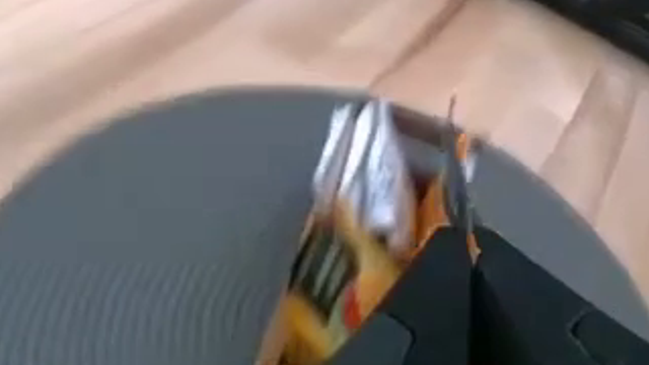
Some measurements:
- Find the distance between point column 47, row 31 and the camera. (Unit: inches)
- 16.8 inches
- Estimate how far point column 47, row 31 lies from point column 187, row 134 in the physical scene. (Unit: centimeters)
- 11.9 centimeters
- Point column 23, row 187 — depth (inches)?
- 13.6 inches
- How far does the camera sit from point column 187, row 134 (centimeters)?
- 39.4 centimeters
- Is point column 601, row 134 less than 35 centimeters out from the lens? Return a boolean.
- false
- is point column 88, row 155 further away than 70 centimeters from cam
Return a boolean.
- false
